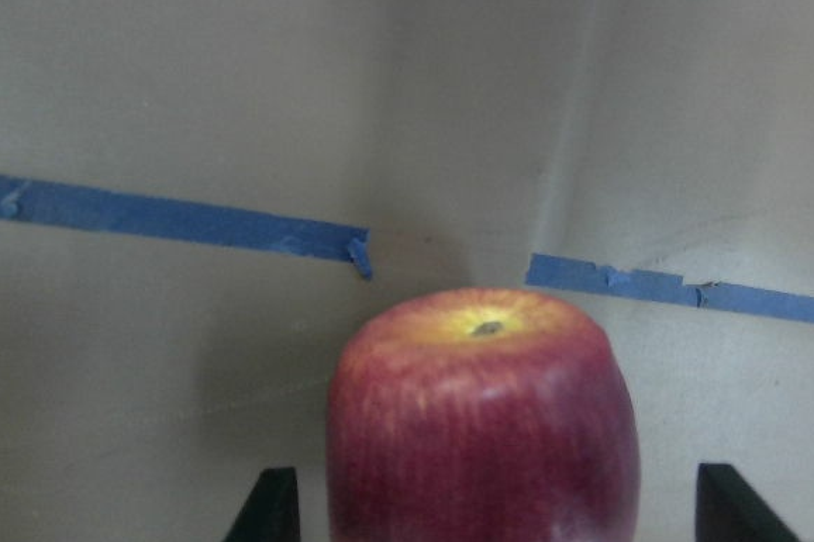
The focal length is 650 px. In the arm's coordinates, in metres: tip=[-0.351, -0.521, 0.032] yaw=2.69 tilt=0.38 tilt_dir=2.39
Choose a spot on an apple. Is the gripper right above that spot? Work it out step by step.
Apple: at (483, 458)
Spot straight below the gripper: (492, 480)
Offset right in the image: about -0.012 m
Offset up in the image: about 0.021 m
Image right, in the arm's axes = (cos(yaw), sin(yaw)) = (cos(2.69), sin(2.69)) = (-0.900, 0.436)
Image up, in the arm's axes = (-sin(yaw), cos(yaw)) = (-0.436, -0.900)
Move = offset right * image right + offset up * image up = -0.012 * (-0.900, 0.436) + 0.021 * (-0.436, -0.900) = (0.002, -0.024) m
Target = tip + move = (-0.351, -0.521) + (0.002, -0.024) = (-0.349, -0.545) m
Distance to move = sqrt(0.002^2 + (-0.024)^2) = 0.024 m
Lined up (within 0.02 m)? 0.024 >= 0.02, so no
